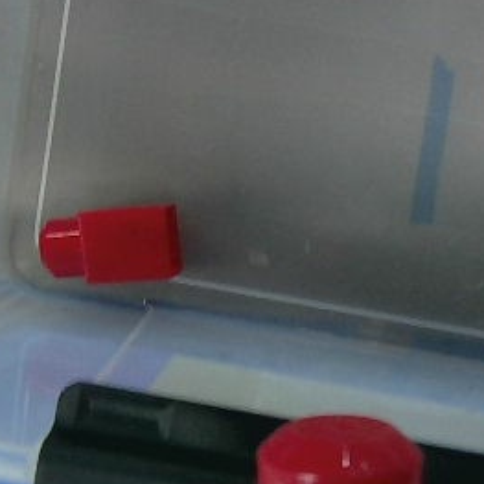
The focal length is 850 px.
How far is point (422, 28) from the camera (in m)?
0.371
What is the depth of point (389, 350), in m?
0.392
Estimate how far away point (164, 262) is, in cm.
35.6
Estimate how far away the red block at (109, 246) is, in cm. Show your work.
Actual size: about 5.9 cm
Edge pixels: (41, 251), (179, 241)
Size in pixels = sqrt((179 - 41)^2 + (251 - 241)^2) = 138 px
Depth = focal length * actual size / size in pixels = 850 * 5.9 / 138 = 36.3 cm
